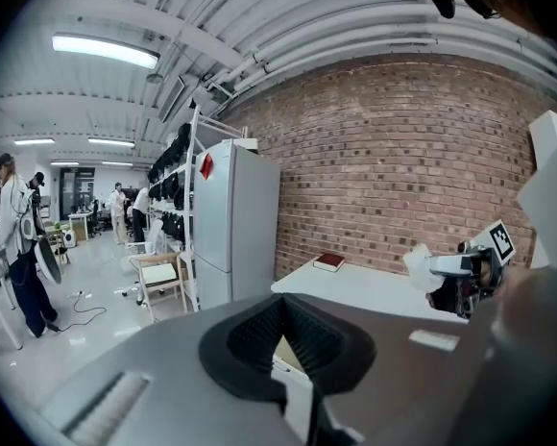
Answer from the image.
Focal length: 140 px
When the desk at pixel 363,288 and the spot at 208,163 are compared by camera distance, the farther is the spot at 208,163.
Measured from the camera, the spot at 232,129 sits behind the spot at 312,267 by 438 mm.
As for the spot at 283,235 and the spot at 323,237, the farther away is the spot at 283,235.
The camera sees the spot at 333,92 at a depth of 958 mm.
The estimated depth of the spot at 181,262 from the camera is 1216 mm.
